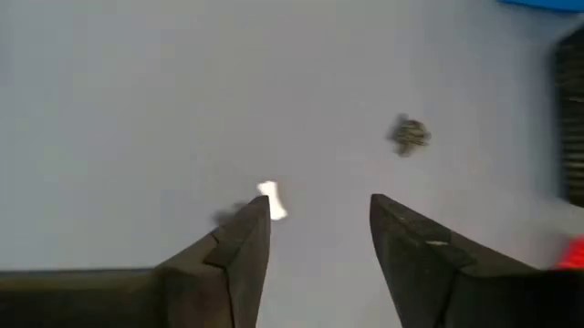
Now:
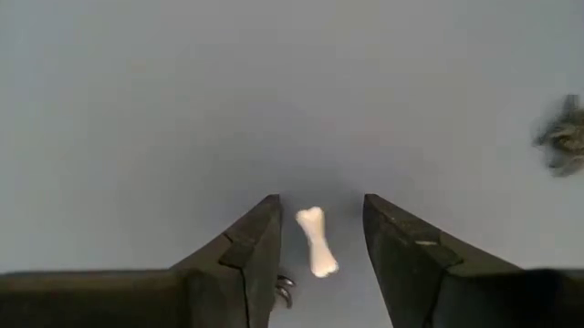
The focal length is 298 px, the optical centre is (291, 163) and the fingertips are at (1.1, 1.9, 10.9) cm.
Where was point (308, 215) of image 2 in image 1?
[264, 186]
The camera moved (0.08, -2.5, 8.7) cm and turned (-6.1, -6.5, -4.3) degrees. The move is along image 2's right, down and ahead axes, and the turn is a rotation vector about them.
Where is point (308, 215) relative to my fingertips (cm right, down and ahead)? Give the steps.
Match in image 1: (264, 186)
Lens distortion: small
Without the rotation = (264, 186) rotated by (6.1, 6.5, 4.3) degrees = (297, 153)
Shift in y = 153 - 215 = -62 px
Pixels from centre = 153 - 163 = -10 px
Depth = (focal length · move down - pixels from centre · move ahead) / shift = (298 · (-2.5) - (-10) · 8.7) / (-62) = (-745 - (-87)) / (-62) = -658 / (-62) = 10.6 cm
Right of the camera = (x - centre x) · depth / focal length = (308 - 291) · 10.6 / 298 = 0.6 cm
Down from the camera = (y - centre y) · depth / focal length = (215 - 163) · 10.6 / 298 = 1.8 cm
From the fingertips = (right, down, depth) - fingertips = (0.6, 1.8, 10.6) - (1.1, 1.9, 10.9) = (-0.5, -0.1, -0.3) cm
Between the fingers? yes
